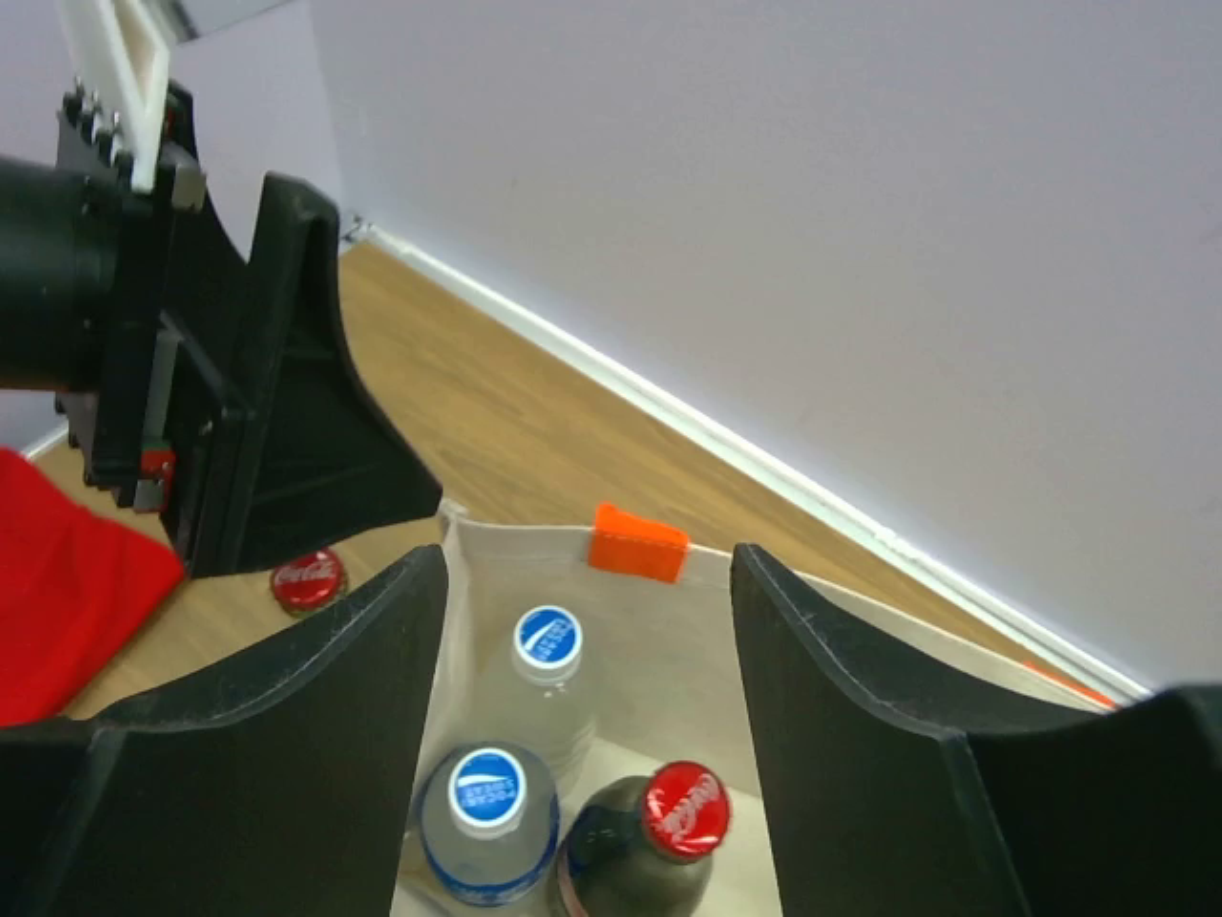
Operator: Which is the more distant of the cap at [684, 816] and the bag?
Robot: the bag
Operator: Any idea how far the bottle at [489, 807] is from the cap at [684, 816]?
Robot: about 95 mm
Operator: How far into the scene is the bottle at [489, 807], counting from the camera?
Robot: about 280 mm
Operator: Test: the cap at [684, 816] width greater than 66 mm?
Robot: no
